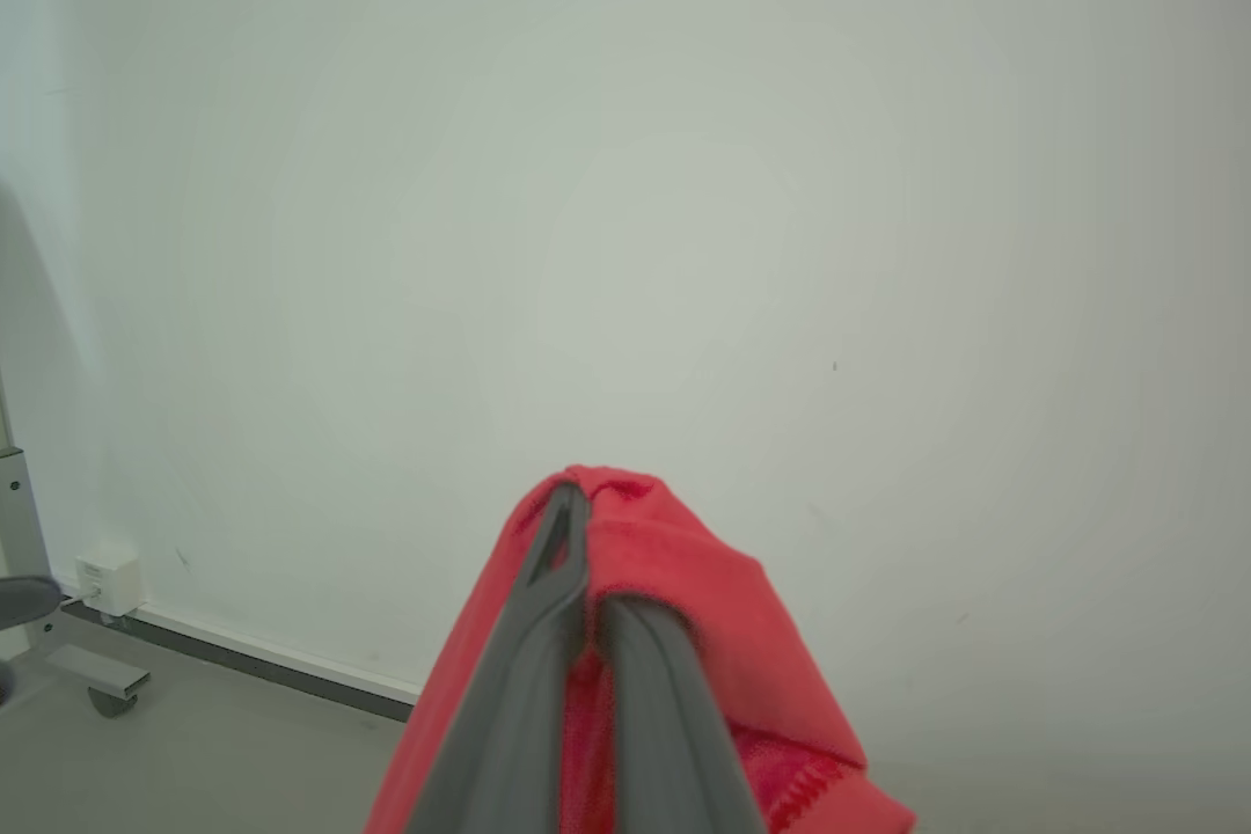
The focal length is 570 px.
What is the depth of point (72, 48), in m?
0.681
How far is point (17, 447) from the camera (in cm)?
72.1
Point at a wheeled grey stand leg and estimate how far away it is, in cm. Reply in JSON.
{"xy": [90, 679], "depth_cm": 76.3}
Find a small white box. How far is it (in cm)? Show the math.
Location: (108, 579)
Opposite edges: (105, 546), (114, 616)
Span in the image = √((114 - 105)² + (616 - 546)²) = 71 px
Real span ≈ 11.3 cm
Distance = focal length · real span / span in the image = 570 · 11.3 / 71 = 90.7 cm
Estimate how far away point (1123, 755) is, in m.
0.579
